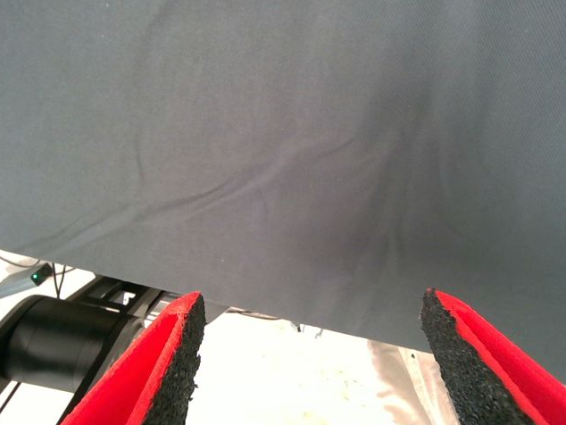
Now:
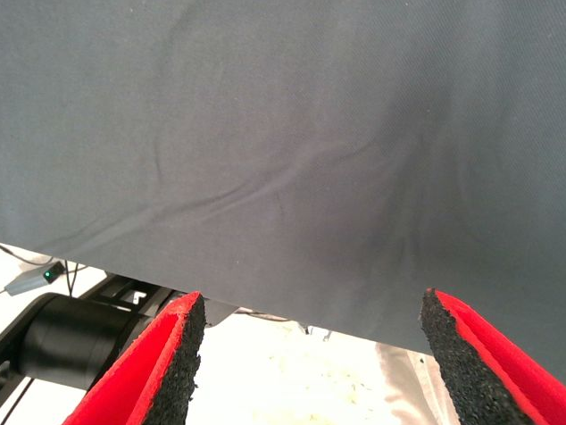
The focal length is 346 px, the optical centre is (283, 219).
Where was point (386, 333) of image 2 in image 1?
[372, 329]
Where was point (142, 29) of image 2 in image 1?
[119, 25]
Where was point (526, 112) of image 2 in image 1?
[505, 107]
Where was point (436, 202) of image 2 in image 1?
[418, 197]
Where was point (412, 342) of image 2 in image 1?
[398, 337]
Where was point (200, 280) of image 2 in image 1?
[185, 280]
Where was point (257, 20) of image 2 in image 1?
[236, 16]
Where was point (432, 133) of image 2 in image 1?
[413, 128]
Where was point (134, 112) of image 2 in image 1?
[113, 110]
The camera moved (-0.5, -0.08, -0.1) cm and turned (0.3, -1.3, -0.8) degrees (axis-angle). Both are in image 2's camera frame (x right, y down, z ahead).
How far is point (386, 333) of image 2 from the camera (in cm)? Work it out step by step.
Match in image 1: (372, 329)
Lens distortion: small
Without the rotation = (372, 329) rotated by (-0.3, 1.3, 0.8) degrees = (379, 333)
Disparity in x = 379 - 386 = -7 px, too small to triangulate
Depth: about 24.4 cm
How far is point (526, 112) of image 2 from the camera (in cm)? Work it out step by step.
Match in image 1: (505, 107)
Lens distortion: small
Without the rotation = (505, 107) rotated by (-0.3, 1.3, 0.8) degrees = (517, 111)
Disparity in x = 517 - 526 = -9 px, too small to triangulate
Depth: about 17.4 cm
